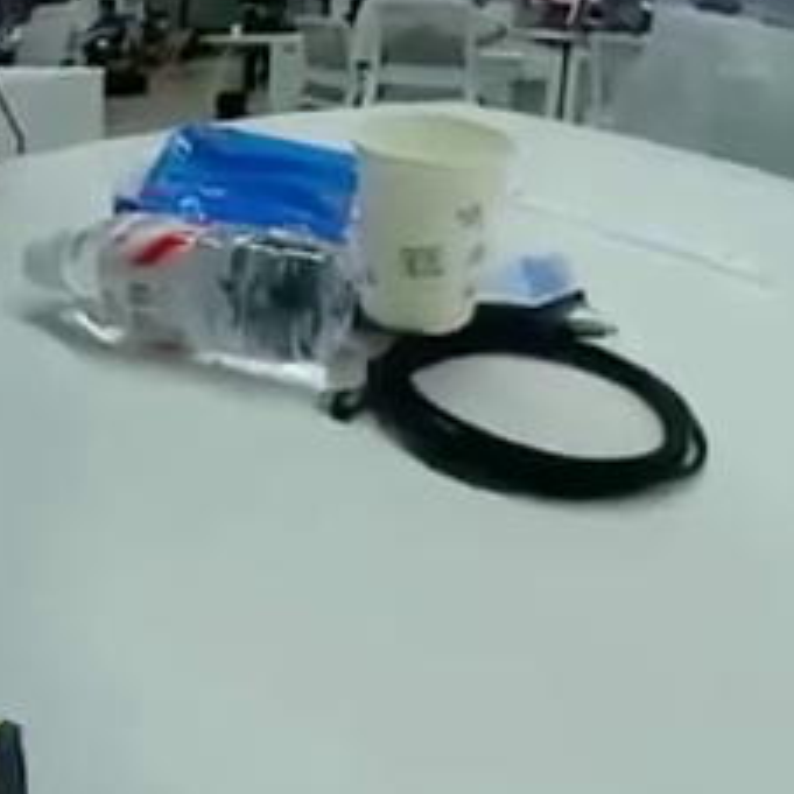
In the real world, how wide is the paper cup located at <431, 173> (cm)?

5.4 cm

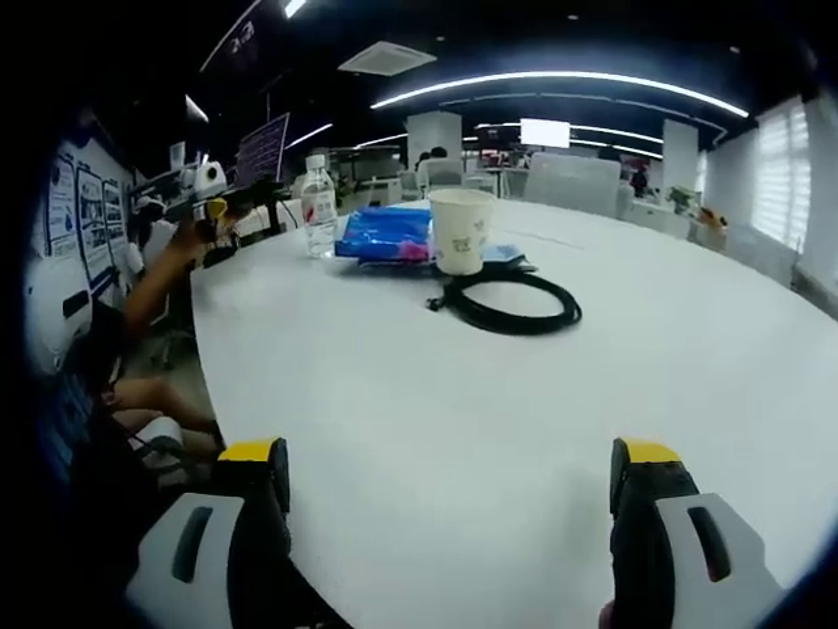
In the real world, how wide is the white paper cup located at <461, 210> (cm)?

5.5 cm

